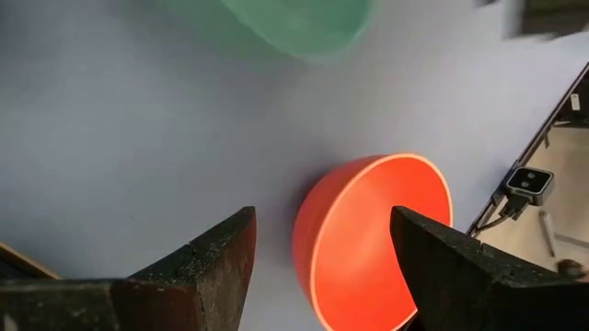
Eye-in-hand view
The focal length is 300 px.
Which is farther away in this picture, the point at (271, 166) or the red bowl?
red bowl

